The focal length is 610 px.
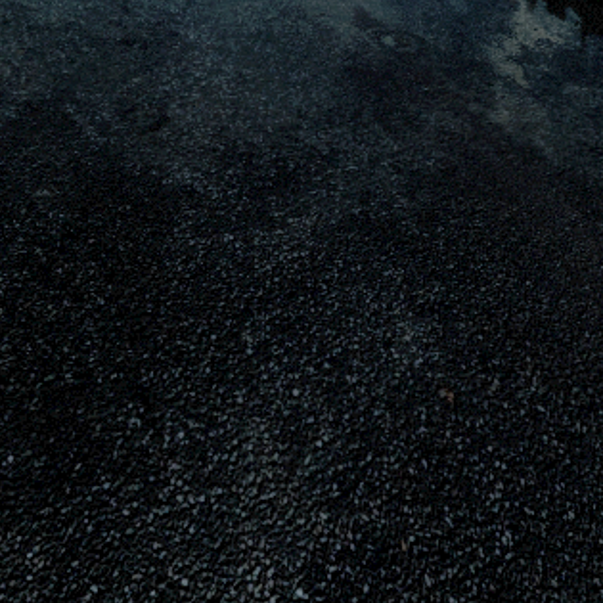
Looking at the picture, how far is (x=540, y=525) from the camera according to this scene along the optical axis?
3.73 feet

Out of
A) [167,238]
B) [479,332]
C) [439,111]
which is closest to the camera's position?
[479,332]

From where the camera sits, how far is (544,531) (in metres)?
1.13

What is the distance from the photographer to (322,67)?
2432 mm

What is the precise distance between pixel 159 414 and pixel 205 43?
180 cm

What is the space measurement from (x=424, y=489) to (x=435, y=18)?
260 centimetres

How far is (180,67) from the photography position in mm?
2298

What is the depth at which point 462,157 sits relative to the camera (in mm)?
2043

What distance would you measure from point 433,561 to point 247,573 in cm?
32

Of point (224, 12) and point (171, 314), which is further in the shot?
point (224, 12)

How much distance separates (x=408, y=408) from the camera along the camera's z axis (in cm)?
129

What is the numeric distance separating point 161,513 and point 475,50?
2.49 m

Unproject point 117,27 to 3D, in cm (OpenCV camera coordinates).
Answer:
(-75, -113, 249)

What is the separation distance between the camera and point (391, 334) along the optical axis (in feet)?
4.72

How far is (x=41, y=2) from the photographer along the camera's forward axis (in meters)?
2.59

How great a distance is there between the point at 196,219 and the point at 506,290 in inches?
33.5

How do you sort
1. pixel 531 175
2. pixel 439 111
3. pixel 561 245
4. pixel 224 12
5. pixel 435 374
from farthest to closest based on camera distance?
pixel 224 12
pixel 439 111
pixel 531 175
pixel 561 245
pixel 435 374

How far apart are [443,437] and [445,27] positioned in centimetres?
236

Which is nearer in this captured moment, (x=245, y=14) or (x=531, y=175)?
(x=531, y=175)

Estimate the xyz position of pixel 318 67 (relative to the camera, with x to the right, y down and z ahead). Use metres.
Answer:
(0.07, -0.95, 2.43)

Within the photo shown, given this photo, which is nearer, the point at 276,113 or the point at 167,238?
the point at 167,238

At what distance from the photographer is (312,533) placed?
3.58 ft

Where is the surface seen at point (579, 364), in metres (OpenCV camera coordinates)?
(0.66, 0.15, 1.43)
